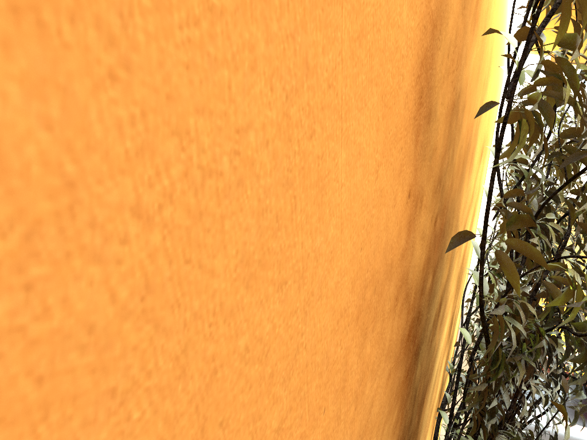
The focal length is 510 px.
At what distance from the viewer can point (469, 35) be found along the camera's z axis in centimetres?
113

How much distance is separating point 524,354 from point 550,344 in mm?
67

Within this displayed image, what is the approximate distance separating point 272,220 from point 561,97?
624 mm

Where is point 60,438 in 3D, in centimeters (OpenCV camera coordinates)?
(-8, 8, 18)

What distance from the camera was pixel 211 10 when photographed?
0.73ft

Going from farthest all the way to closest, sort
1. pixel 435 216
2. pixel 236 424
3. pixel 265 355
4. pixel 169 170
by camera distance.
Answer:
pixel 435 216 → pixel 265 355 → pixel 236 424 → pixel 169 170

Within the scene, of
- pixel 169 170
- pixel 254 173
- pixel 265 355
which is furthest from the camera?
pixel 265 355

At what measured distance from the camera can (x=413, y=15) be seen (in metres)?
0.59

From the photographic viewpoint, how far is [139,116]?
0.19 metres

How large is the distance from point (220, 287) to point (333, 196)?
179 millimetres

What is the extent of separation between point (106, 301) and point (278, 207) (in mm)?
151

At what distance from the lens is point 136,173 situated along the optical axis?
0.20 metres

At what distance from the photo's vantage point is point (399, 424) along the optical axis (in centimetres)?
113

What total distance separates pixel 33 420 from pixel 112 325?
0.04 m

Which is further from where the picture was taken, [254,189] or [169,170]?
[254,189]

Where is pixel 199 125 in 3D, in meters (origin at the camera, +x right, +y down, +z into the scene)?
(-0.04, -0.04, 0.23)

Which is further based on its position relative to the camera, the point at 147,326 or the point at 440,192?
the point at 440,192

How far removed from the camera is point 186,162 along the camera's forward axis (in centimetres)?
22

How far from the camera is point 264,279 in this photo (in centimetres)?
32

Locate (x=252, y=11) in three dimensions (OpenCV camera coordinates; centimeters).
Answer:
(-2, -11, 26)

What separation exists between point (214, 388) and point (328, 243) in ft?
0.60

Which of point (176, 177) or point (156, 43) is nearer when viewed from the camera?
point (156, 43)

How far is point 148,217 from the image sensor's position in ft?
0.68
